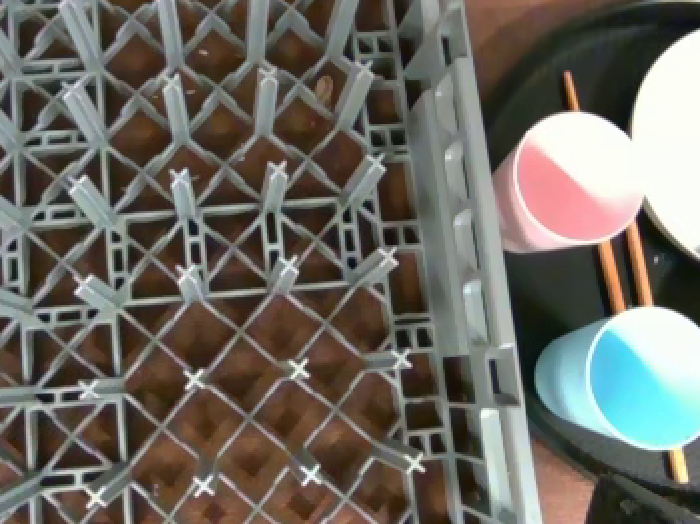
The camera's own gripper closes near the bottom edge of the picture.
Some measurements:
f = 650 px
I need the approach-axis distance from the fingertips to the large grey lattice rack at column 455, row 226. Around 28.2 cm
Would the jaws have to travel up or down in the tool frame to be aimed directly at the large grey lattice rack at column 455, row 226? Down
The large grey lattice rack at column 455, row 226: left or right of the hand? Right
